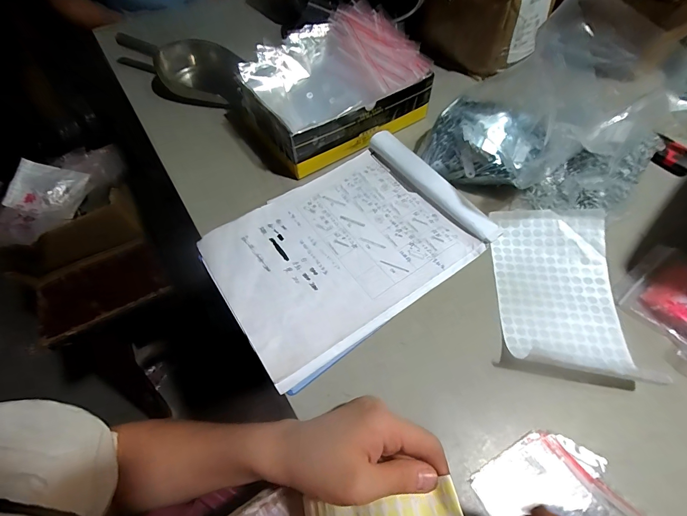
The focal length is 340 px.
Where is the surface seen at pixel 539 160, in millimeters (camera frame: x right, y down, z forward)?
(243, -120, 424)

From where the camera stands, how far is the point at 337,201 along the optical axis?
1.492ft

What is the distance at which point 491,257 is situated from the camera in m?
0.407

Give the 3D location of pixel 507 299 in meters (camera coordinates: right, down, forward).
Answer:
(0.185, 0.047, 0.385)

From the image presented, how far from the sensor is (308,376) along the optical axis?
33.8cm

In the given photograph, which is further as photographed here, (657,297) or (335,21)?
(335,21)

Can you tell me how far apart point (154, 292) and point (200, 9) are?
648 mm

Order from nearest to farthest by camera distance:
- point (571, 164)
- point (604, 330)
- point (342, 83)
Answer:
1. point (604, 330)
2. point (571, 164)
3. point (342, 83)

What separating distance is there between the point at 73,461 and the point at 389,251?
1.148ft

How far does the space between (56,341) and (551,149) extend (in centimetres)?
90.5

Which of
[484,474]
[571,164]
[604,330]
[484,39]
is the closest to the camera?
[484,474]

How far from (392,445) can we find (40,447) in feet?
0.894

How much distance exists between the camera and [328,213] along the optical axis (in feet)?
1.464

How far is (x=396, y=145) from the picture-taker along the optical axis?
0.473 metres

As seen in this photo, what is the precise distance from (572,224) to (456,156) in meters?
0.160

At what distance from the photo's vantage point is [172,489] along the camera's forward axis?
12.44 inches

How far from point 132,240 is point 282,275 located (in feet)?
2.113

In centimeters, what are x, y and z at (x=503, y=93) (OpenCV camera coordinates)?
(20.7, -21.2, 44.0)

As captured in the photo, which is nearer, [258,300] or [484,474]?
[484,474]

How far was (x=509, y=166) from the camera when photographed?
0.428 metres

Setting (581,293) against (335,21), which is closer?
(581,293)

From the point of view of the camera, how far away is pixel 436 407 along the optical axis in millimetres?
330

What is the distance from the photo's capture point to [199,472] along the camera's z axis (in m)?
0.305
